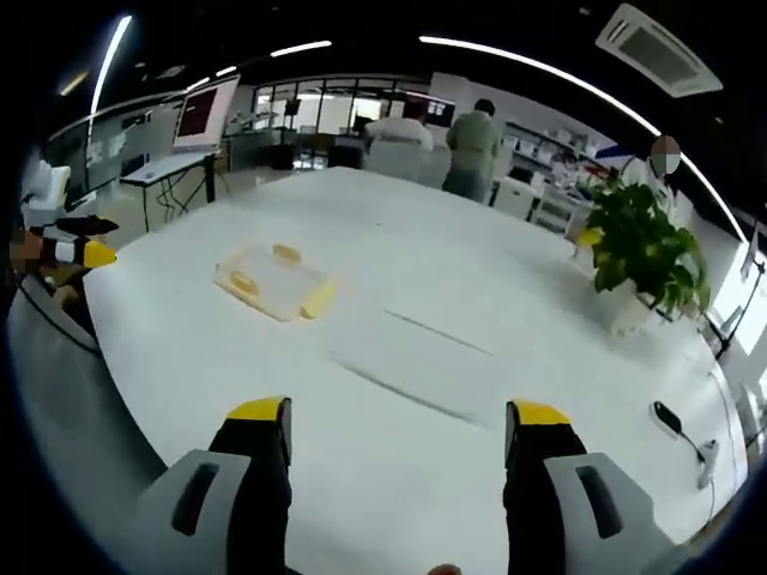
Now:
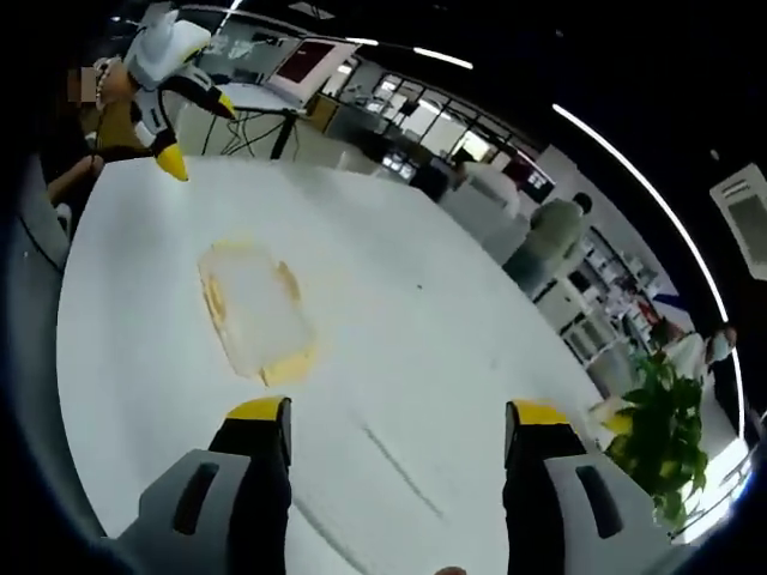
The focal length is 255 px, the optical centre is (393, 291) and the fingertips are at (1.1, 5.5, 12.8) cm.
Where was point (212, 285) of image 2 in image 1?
[237, 278]
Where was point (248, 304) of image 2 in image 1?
[266, 281]
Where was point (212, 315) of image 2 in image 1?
[245, 298]
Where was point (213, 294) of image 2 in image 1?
[240, 282]
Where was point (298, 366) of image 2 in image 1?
[326, 297]
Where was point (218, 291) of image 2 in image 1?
[244, 278]
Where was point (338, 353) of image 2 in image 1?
[348, 281]
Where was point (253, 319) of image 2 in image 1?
[275, 287]
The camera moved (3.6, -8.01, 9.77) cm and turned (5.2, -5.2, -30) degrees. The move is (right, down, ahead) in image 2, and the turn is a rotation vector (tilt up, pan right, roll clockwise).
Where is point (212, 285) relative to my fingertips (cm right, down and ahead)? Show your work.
In image 1: (237, 278)
Lens distortion: too large to triangulate
Depth by eye ≈ 21.5 cm
Right of the camera ≈ -18.7 cm
Down from the camera ≈ -0.6 cm
Offset = (right, down, depth) - fingertips = (-18.7, -0.6, 21.5) - (1.1, 5.5, 12.8) = (-19.8, -6.1, 8.7) cm
Between the fingers? no
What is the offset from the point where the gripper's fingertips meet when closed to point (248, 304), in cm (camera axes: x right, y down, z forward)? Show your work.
In image 1: (266, 281)
Lens distortion: too large to triangulate
Depth by eye ≈ 25.9 cm
Right of the camera ≈ -16.7 cm
Down from the camera ≈ 1.6 cm
Offset = (right, down, depth) - fingertips = (-16.7, 1.6, 25.9) - (1.1, 5.5, 12.8) = (-17.8, -3.9, 13.1) cm
Between the fingers? no
